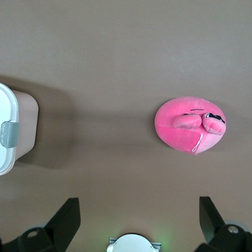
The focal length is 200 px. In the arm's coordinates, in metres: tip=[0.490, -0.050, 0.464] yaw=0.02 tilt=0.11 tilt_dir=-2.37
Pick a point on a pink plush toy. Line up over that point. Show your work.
Pink plush toy: at (189, 126)
Spot straight below the gripper: (159, 121)
Gap right in the picture ≈ 0.069 m
Gap up in the picture ≈ 0.007 m (as if seen from straight overhead; perspective puts the point's pixel below the landing spot)
Picture right, in the arm's axes = (cos(yaw), sin(yaw)) = (cos(0.02), sin(0.02)) = (1.000, 0.020)
Picture up, in the arm's axes = (-sin(yaw), cos(yaw)) = (-0.020, 1.000)
Move = gap right * picture right + gap up * picture up = 0.069 * (1.000, 0.020) + 0.007 * (-0.020, 1.000) = (0.069, 0.008) m
Goal = tip + move = (0.490, -0.050) + (0.069, 0.008) = (0.559, -0.042) m
Distance to move = sqrt(0.069^2 + 0.008^2) = 0.069 m
Lined up before moving (within 0.02 m)? 0.069 >= 0.02, so no
